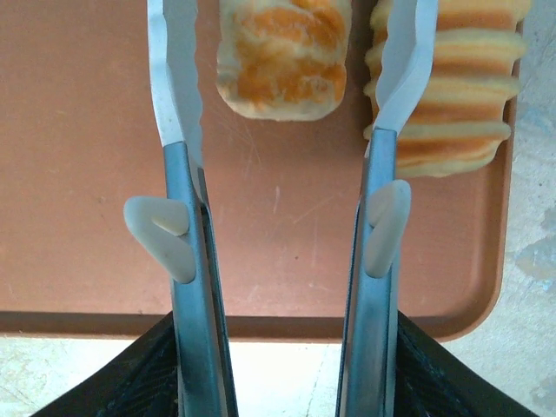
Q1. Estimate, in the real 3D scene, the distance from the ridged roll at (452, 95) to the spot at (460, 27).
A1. approximately 28 mm

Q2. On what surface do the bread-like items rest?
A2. They rest on a brown tray with a raised rim and rounded corner.

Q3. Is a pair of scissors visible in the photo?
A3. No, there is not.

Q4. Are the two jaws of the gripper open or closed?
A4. The two jaws of the gripper are open, with a wide gap between them.

